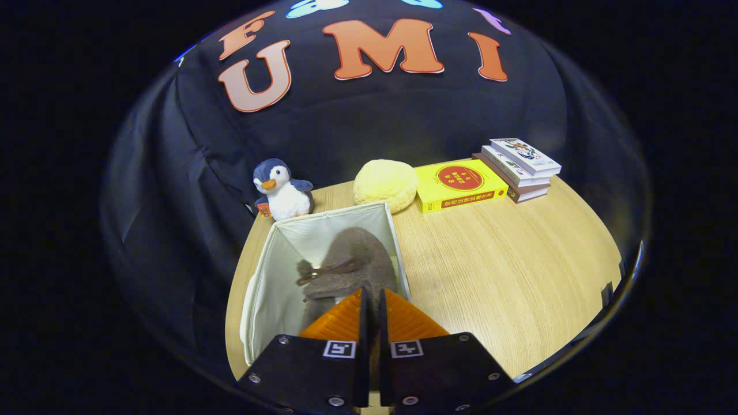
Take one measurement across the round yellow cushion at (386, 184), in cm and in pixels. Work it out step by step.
Actual span: about 15.3 cm
Edges: (355, 177), (416, 192)
Apparent span = sqrt((416 - 355)^2 + (192 - 177)^2) = 63 px
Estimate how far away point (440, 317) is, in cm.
26.1
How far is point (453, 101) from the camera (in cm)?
51.0
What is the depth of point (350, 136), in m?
0.605
